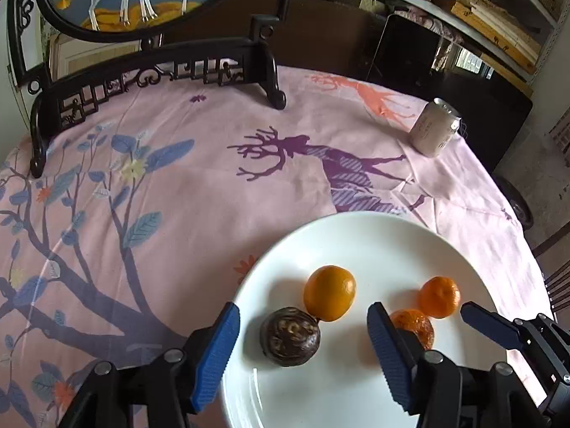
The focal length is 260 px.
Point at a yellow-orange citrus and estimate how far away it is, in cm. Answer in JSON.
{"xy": [329, 293], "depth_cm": 16.9}
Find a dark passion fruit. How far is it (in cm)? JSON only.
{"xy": [290, 336], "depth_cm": 15.4}
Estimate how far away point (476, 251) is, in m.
0.279
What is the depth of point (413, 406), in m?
0.063
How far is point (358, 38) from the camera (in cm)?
75.7
